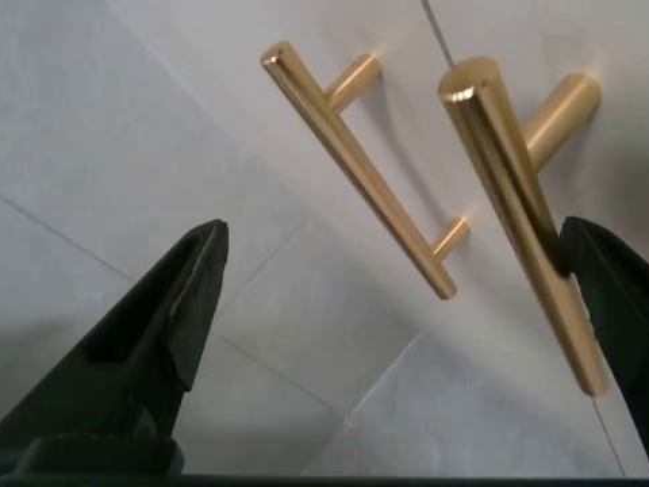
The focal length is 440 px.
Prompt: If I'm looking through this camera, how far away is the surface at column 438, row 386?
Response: About 77.8 centimetres.

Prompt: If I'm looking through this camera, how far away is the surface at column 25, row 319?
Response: About 52.5 centimetres.

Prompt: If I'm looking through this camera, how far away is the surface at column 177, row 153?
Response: About 50.5 centimetres.

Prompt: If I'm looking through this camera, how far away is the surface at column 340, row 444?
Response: About 83.3 centimetres.

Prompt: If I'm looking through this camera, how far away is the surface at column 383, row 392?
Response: About 83.5 centimetres.

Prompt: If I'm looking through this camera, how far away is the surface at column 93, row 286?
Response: About 53.7 centimetres.

